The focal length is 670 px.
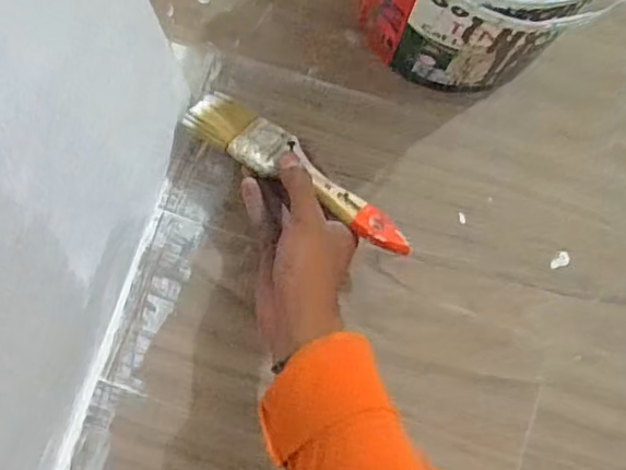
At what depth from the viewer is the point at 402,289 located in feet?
1.828

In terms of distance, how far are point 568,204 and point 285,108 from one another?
252 millimetres

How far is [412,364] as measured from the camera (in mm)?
548

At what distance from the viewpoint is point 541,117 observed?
1.907ft

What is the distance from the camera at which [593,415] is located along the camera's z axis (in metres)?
0.553

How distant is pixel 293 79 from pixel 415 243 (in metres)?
0.177

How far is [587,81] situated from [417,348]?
0.880ft

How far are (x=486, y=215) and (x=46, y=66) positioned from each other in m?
0.388

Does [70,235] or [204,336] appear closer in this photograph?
[70,235]

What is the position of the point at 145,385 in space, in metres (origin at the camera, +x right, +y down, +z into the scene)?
(-0.138, 0.124, 0.546)

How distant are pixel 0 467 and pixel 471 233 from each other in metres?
0.398

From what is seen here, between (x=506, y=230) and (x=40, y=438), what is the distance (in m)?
0.403

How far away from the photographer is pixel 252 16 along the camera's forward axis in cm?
59.0

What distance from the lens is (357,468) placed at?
0.388m

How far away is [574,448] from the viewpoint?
1.803ft

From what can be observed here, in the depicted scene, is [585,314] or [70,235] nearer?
[70,235]

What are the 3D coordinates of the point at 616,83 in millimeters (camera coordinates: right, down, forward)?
(257, -128, 585)

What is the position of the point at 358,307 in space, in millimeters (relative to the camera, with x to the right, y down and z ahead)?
(37, 60, 555)

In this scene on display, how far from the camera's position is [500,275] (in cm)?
56.9

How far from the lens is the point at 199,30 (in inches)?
23.14
